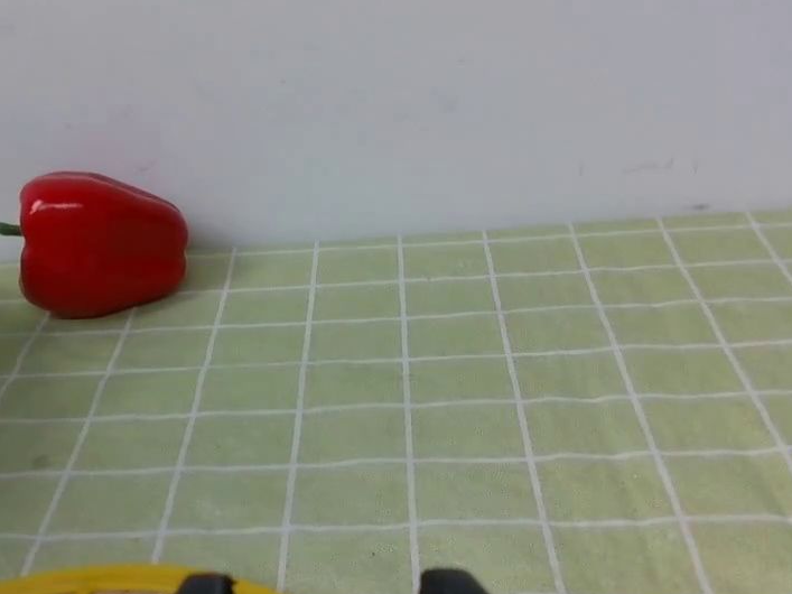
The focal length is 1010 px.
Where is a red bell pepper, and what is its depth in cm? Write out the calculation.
Position in the image: (105, 233)
Endpoints: (20, 261), (179, 213)
Size in the image = sqrt((179 - 20)^2 + (261 - 213)^2) = 166 px
Real size: about 8.5 cm
Depth = focal length * real size / size in the image = 1010 * 8.5 / 166 = 51.7 cm
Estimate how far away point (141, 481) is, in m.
0.38
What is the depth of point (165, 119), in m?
0.54
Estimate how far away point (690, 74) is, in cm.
49.8
